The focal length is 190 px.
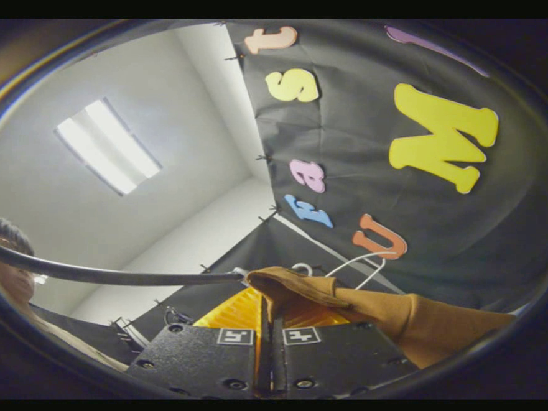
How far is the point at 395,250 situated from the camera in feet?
2.23

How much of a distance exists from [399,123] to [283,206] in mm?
851

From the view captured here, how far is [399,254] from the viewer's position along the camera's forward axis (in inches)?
26.45

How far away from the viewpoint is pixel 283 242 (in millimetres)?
1169

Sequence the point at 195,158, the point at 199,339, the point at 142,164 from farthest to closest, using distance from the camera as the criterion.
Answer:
the point at 195,158 > the point at 142,164 > the point at 199,339

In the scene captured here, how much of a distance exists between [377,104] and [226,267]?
1.33 metres

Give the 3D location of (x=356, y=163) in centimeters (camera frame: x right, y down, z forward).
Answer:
(29.0, -17.5, 60.0)

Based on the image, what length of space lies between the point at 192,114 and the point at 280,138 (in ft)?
2.76

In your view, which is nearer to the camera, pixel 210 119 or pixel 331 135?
pixel 331 135

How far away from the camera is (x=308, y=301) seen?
0.10m

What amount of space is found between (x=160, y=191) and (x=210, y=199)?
0.55 m

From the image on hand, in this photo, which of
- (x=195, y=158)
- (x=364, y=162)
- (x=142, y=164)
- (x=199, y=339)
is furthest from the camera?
(x=195, y=158)

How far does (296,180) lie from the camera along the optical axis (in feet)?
2.95

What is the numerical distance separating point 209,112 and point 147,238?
134.2 centimetres

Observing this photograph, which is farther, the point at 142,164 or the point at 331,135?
the point at 142,164

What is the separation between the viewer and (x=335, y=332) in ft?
0.20

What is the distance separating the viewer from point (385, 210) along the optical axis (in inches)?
24.72

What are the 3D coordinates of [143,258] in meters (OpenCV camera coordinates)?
(-1.216, 0.523, 1.367)

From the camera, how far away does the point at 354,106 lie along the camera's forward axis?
1.374 feet

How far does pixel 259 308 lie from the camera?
94 millimetres

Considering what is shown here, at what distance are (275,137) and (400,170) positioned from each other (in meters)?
0.53

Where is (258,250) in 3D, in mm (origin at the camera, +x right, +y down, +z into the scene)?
(-112, 370, 1328)

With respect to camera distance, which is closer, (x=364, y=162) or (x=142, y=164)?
(x=364, y=162)
